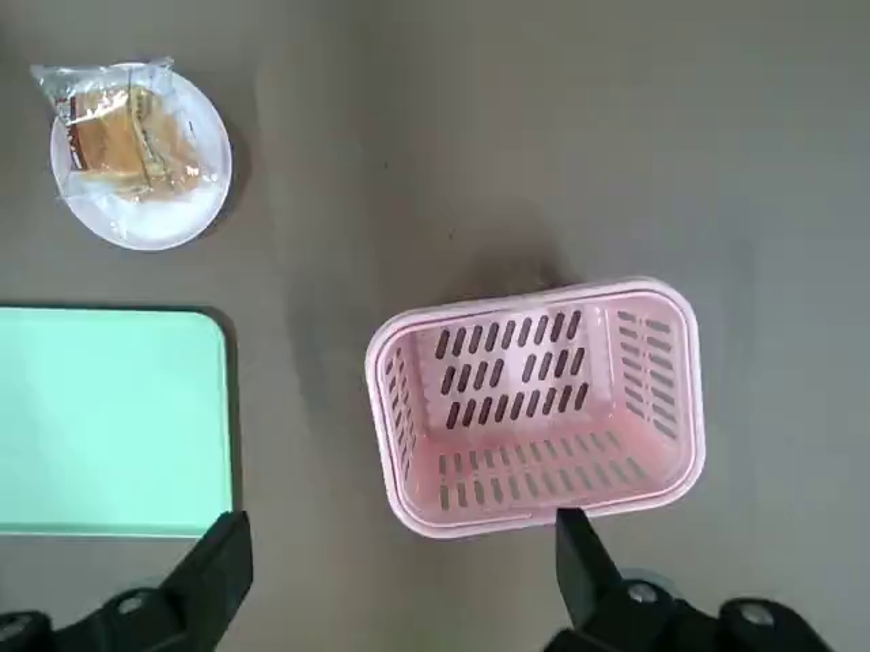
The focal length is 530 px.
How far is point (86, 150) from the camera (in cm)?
44.6
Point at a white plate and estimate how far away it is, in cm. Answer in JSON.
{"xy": [150, 224], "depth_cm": 55.7}
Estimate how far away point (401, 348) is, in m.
0.554
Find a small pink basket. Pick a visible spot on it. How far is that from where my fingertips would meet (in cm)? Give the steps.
Where the fingertips would meet: at (407, 512), depth ≈ 15.6 cm
Small pink basket: at (526, 406), depth ≈ 59.6 cm
Ahead = object depth − fingertip depth = 59.6 − 15.6 = 44.0 cm
Right of the fingertips ≈ 11.0 cm
Down from the fingertips ≈ 3.4 cm
Distance = √(ahead² + right² + down²) = √(44.0² + 11.0² + 3.4²) = 45.5 cm
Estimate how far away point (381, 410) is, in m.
0.442
